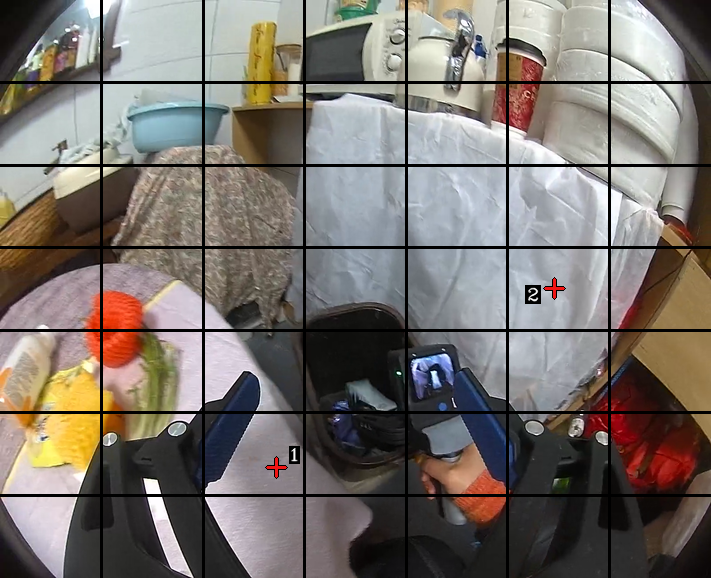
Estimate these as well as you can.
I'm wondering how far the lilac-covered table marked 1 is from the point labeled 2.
38.6 centimetres
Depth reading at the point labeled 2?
30.6 centimetres
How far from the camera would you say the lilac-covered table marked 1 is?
16.9 centimetres
